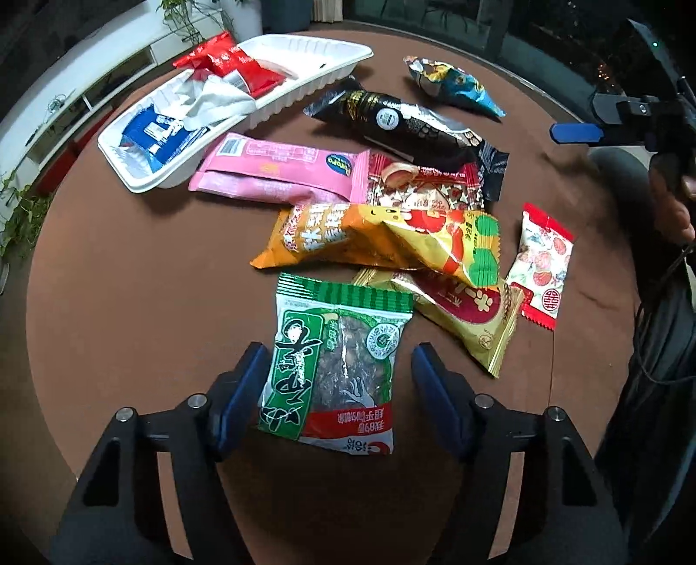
- the round brown-covered table at pixel (130, 283) range from camera: 16.0 cm
- the gold packet at pixel (469, 317) distance from lens: 11.7 cm
- distance camera to the small red-and-white sachet at pixel (543, 265): 13.0 cm
- measured depth of the white ribbed plastic tray at pixel (304, 83): 19.3 cm
- camera proximity point (276, 428) vs point (478, 144): Point (276, 428)
- further back: point (148, 300) or point (288, 390): Point (148, 300)
- distance camera to point (349, 158): 15.3 cm
- spatial distance the small red-and-white sachet at pixel (543, 265) to the gold packet at pixel (469, 317): 6.8 cm
